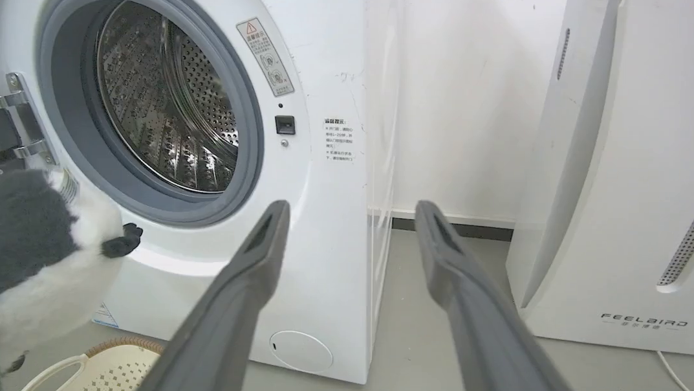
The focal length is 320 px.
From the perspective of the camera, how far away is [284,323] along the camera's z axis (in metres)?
0.517

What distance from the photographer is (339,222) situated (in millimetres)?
393

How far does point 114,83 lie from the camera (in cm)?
51.8

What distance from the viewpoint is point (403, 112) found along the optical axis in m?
0.817

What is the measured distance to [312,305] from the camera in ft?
1.573

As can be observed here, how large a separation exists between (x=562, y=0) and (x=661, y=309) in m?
0.612

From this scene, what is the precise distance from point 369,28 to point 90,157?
0.467m

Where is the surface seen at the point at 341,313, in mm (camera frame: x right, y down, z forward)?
(-9, 175, 474)

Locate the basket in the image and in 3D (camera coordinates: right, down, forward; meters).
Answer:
[88,382], at (-0.401, 0.291, 0.479)

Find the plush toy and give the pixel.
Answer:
(18, 254)

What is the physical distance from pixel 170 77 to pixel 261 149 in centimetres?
32.0

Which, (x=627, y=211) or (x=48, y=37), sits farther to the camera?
(x=627, y=211)

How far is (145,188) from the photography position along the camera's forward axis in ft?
1.738

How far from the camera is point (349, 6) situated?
0.279 m

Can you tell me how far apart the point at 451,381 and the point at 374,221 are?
0.367m

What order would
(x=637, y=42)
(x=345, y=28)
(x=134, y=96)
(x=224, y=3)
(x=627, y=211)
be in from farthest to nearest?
(x=134, y=96) → (x=627, y=211) → (x=637, y=42) → (x=224, y=3) → (x=345, y=28)

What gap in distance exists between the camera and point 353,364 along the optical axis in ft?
1.747

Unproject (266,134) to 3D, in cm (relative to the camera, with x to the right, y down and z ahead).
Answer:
(-9.6, -7.3, 38.1)
